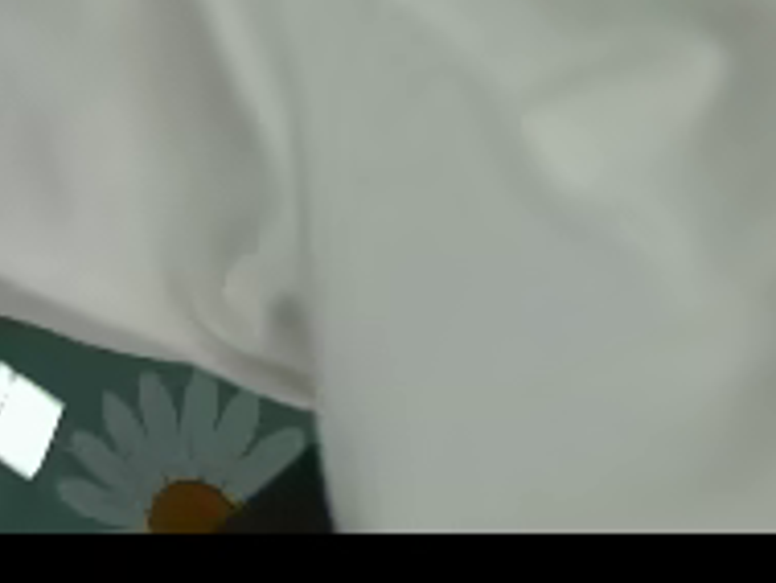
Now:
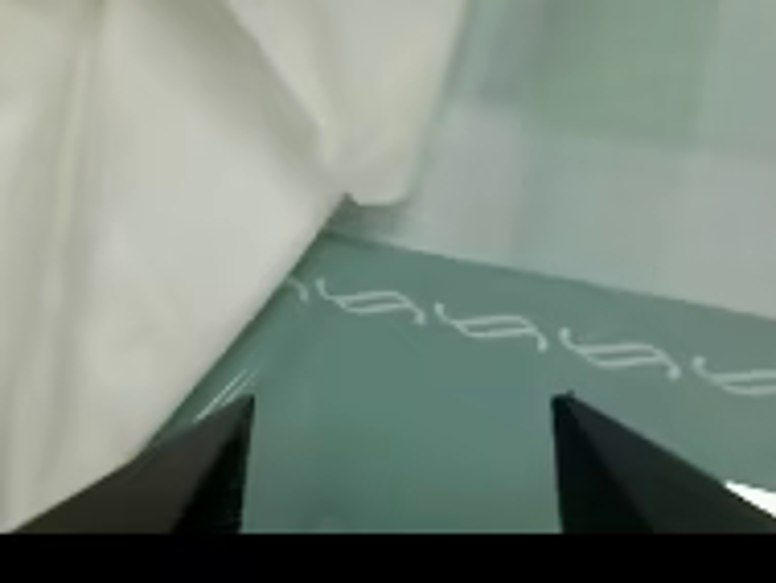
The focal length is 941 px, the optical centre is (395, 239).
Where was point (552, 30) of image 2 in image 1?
out of view
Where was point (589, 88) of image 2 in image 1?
out of view
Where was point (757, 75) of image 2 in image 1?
out of view
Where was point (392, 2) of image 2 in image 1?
out of view
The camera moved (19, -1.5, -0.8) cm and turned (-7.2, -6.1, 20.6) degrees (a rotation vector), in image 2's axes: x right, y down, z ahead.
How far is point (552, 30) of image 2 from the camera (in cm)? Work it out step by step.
Match in image 1: out of view, so can't triangulate
Depth ≈ 23.3 cm
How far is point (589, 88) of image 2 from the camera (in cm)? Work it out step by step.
Match in image 1: out of view, so can't triangulate
Depth ≈ 23.6 cm
